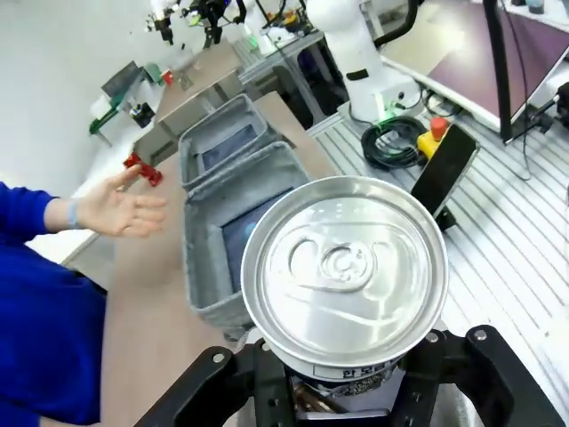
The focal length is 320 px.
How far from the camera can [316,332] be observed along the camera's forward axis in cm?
8.8

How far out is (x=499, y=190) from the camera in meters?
0.526

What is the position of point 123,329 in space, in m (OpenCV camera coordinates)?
(-0.325, 0.224, 0.567)

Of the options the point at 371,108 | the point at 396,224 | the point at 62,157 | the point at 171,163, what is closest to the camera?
the point at 396,224

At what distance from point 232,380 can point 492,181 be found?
24.96 inches

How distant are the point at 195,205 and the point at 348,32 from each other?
506 mm

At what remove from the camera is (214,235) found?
0.576 m

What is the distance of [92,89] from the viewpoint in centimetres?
242.4

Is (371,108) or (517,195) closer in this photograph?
(517,195)

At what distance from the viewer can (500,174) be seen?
0.544 metres

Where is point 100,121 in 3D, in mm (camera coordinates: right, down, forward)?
(-1088, -571, 1628)

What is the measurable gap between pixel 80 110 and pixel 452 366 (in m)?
3.052

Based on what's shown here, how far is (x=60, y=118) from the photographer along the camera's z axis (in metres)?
2.111

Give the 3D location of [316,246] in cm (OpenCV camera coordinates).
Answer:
(1.0, 0.9, 10.0)

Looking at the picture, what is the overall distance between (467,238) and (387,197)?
1.650 feet

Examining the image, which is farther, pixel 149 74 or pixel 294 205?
pixel 149 74

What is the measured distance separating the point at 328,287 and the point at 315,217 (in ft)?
0.082

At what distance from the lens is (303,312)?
0.091m

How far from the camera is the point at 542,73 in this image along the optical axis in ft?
1.456

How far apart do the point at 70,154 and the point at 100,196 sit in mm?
2189

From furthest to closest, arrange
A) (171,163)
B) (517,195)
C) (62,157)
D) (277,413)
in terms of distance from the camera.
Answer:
(62,157)
(171,163)
(517,195)
(277,413)

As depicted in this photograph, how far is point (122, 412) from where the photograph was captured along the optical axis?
0.439 m

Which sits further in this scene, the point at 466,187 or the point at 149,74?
the point at 149,74
